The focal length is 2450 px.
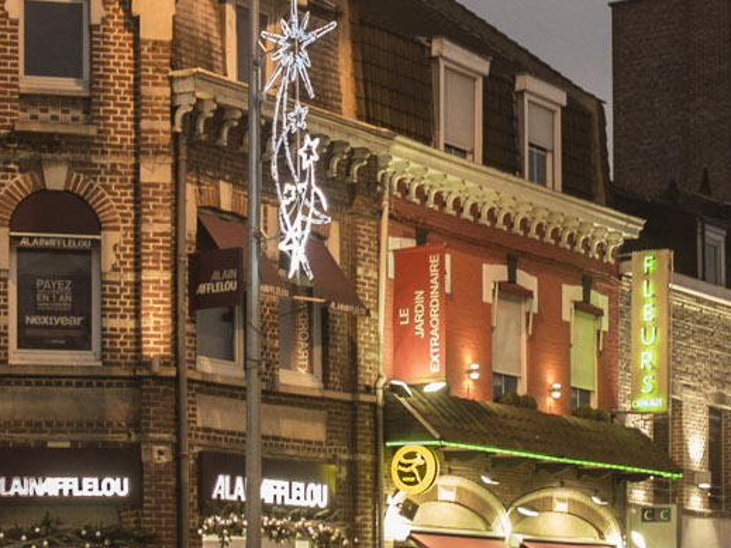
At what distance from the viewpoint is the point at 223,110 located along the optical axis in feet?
95.8

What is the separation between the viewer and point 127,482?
28.1 meters

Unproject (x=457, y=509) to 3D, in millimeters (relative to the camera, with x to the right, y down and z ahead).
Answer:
(1254, 3204, 33507)

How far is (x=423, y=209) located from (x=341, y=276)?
3287 mm

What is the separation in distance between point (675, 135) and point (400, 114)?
29.0 meters

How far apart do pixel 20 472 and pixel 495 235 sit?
9.54 meters

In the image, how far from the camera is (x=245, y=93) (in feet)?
96.3

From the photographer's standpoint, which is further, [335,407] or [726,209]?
[726,209]

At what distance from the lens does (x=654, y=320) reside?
37.4 meters

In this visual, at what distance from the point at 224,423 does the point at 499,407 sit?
19.1 feet

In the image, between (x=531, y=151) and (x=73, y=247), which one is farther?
(x=531, y=151)

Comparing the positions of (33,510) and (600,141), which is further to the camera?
(600,141)

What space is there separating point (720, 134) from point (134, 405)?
114ft

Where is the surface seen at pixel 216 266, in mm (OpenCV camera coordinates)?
(-1722, -84, 28570)

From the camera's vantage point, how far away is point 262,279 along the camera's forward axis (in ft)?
91.3

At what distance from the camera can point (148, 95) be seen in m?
28.7

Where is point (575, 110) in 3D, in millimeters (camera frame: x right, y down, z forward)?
(3261, -2537, 37952)

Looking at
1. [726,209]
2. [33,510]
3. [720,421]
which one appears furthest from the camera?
[726,209]

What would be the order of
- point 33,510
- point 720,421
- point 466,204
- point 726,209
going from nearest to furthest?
point 33,510 → point 466,204 → point 720,421 → point 726,209

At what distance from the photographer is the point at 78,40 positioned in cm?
2885

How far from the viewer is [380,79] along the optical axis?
32705mm

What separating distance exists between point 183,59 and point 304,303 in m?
3.78

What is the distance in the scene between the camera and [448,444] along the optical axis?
3168cm
